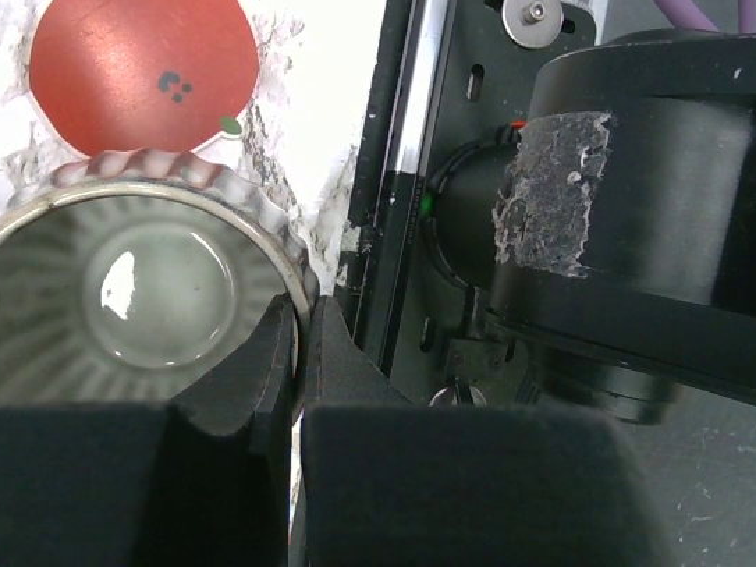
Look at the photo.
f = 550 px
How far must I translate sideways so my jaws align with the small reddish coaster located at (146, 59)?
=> From here, 65 mm left.
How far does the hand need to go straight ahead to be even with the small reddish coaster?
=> Close to 107 mm.
